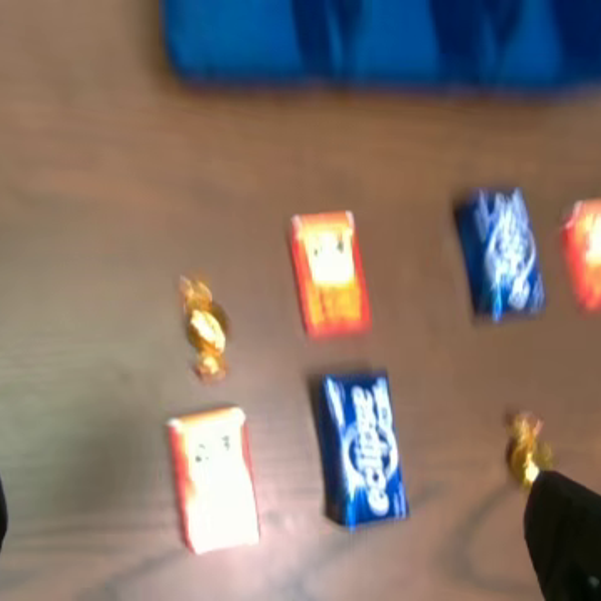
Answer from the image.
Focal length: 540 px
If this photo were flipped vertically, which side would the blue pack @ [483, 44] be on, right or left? right
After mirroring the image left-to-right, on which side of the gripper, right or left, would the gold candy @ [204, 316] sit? right
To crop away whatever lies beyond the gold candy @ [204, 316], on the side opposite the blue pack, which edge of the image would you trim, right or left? left
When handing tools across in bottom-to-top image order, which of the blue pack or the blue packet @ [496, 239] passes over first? the blue packet
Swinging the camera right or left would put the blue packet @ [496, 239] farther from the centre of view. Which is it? left
